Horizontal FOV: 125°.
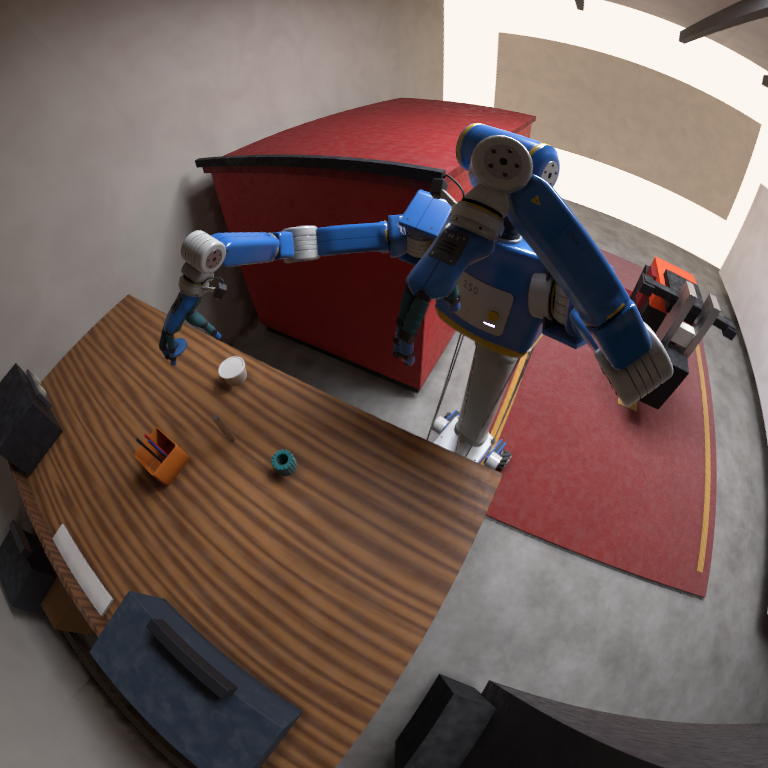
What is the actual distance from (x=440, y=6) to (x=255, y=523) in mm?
5881

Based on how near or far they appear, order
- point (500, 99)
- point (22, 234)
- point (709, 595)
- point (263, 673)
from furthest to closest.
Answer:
point (500, 99) > point (709, 595) > point (22, 234) > point (263, 673)

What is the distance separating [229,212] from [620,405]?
2948mm

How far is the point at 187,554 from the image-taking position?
33.04 inches

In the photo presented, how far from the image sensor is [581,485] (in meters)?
1.833

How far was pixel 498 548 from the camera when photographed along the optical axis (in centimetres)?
168.7

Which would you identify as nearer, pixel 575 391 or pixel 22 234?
pixel 22 234

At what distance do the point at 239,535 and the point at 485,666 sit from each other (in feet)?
4.567

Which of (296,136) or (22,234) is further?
(296,136)

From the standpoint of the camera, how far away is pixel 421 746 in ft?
2.536

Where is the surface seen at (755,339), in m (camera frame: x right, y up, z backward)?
(3.760, 0.450, -2.124)

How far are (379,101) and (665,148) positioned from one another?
23.748 feet

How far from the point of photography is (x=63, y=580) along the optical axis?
2.175ft

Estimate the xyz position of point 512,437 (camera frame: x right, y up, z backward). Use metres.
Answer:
(0.793, -0.330, -2.064)

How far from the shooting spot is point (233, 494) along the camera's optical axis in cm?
96.0

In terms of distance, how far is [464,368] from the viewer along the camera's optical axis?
244.4 centimetres

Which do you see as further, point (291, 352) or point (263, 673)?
point (291, 352)

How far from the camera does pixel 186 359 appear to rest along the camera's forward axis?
4.290 ft

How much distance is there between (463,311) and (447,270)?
0.560 m

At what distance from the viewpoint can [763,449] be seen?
1786 mm

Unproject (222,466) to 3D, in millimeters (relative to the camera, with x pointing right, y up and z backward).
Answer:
(-511, -261, -1017)

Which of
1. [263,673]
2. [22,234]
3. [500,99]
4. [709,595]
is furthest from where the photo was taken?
[500,99]

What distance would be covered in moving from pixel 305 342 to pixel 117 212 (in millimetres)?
1617
